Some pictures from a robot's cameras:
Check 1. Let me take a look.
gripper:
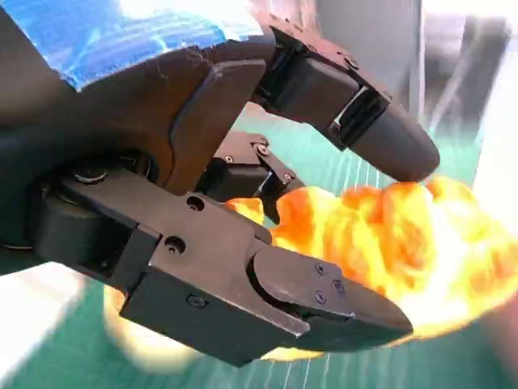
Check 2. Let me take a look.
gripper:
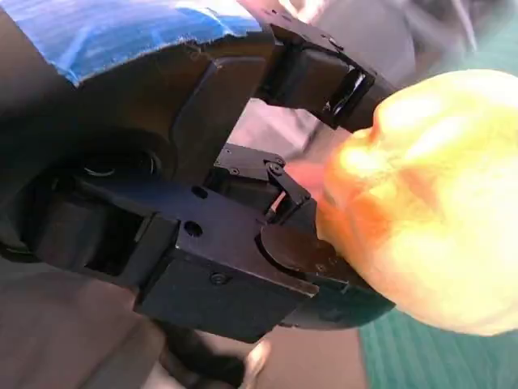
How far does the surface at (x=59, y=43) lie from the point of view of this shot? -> Its depth is about 0.051 metres.
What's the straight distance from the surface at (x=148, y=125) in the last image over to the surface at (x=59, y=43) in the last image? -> Roughly 0.020 metres.
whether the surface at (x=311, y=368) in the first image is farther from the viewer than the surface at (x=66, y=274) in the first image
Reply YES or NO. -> NO
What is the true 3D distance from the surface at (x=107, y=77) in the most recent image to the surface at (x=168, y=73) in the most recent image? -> Around 0.011 metres, point to point.
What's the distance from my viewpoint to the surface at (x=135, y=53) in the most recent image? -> 0.054 metres or so.
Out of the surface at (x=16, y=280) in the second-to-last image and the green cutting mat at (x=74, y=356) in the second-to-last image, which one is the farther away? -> The surface at (x=16, y=280) in the second-to-last image is more distant.
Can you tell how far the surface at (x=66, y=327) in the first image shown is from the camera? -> Close to 0.206 metres.
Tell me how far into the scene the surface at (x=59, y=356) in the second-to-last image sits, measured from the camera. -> I'd estimate 0.190 metres.
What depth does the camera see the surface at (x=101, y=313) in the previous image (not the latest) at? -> 0.212 metres.
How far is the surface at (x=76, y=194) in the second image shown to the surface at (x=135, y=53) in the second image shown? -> roughly 0.027 metres
